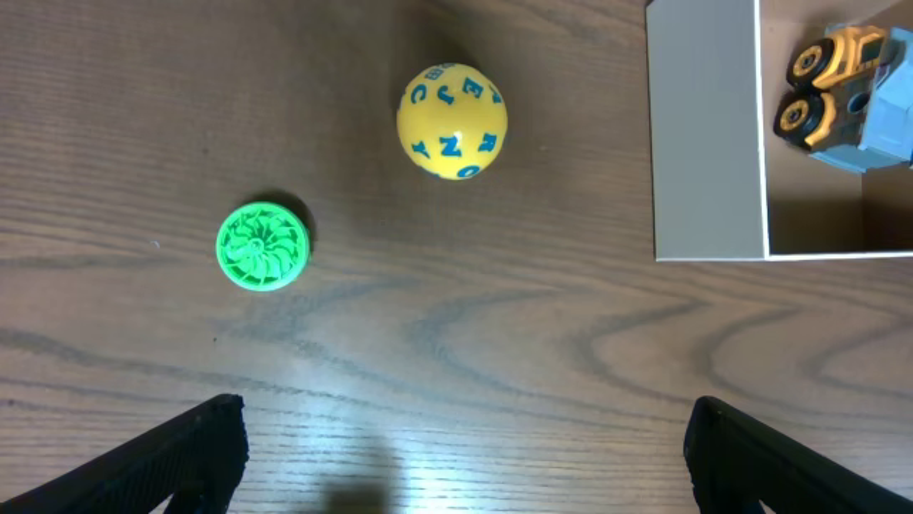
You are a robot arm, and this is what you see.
If a box is put right beside the ball on its right-hand side in the picture, is it horizontally closer to the green disc than the ball is?
[a] no
[b] yes
a

Starting at the ball and applying the offset to the green disc twice, on which side of the green disc do you land, right or left?
[a] right
[b] left
b

